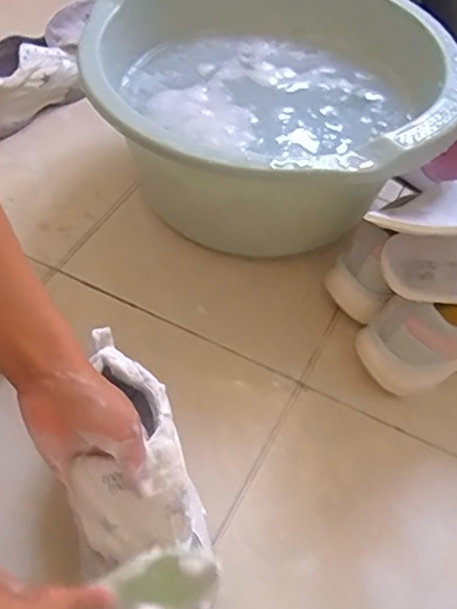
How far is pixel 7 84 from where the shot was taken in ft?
2.52

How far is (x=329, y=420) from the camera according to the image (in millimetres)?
565

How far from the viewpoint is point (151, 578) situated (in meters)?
0.40

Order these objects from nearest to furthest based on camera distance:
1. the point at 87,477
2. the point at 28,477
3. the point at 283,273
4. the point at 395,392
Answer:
the point at 87,477, the point at 28,477, the point at 395,392, the point at 283,273

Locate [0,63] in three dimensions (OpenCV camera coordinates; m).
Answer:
(-0.303, -0.319, 0.791)

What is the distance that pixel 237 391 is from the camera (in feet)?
1.89

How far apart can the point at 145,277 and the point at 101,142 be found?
272 millimetres

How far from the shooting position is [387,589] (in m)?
0.47

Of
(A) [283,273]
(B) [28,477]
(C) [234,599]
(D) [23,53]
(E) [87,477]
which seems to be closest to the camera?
(E) [87,477]

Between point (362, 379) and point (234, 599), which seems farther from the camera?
point (362, 379)

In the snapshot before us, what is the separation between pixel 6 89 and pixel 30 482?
51.8cm

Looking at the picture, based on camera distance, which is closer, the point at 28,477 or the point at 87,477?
the point at 87,477

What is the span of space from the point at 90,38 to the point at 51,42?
0.28m

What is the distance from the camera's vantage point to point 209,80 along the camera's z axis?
27.91 inches

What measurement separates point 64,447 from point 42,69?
0.60m

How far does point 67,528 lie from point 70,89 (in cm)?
61.8

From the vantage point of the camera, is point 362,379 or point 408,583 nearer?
point 408,583

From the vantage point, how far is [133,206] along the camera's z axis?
2.355 feet

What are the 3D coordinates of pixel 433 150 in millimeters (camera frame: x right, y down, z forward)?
(183, -136, 546)

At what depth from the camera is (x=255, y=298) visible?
65.0cm

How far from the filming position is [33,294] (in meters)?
0.38

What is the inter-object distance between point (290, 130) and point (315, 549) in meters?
0.43

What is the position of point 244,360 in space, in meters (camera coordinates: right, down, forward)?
(0.016, 0.058, 0.599)
